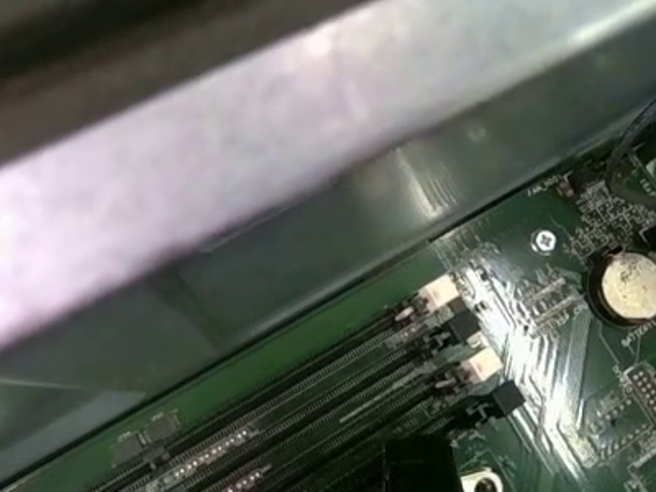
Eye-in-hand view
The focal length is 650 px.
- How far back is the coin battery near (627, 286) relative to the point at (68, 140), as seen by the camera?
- 15.2 centimeters
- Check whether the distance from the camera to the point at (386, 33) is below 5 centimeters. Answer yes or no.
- yes
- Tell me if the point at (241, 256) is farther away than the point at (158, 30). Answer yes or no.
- yes
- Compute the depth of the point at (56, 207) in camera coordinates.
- 2.6 centimeters
